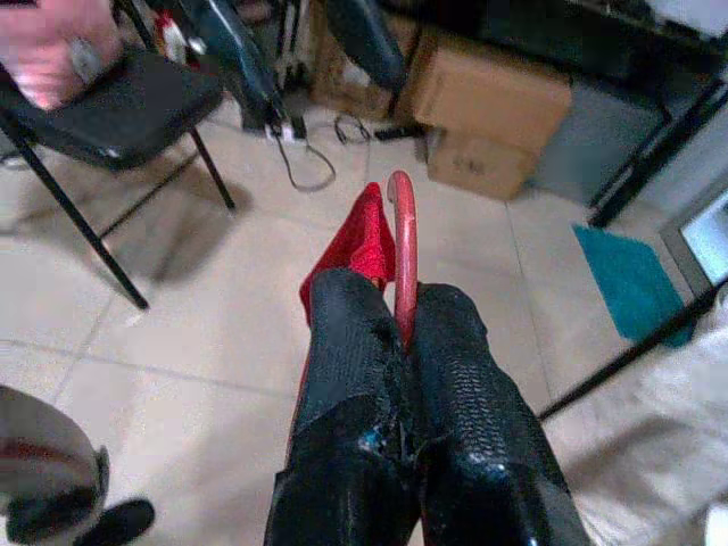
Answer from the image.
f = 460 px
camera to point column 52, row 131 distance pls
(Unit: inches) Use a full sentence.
Relative to the camera, point column 52, row 131 sits at a depth of 32 inches.
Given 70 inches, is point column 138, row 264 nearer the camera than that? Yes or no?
Yes.
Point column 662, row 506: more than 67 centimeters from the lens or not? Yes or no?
No.
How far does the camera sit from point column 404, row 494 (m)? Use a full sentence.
The z-distance from the camera to point column 404, row 494 is 0.06 meters.
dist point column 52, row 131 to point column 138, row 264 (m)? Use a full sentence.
The distance of point column 52, row 131 from point column 138, row 264 is about 0.39 meters.
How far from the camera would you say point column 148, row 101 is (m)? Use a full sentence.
The camera is separated from point column 148, row 101 by 0.91 meters.
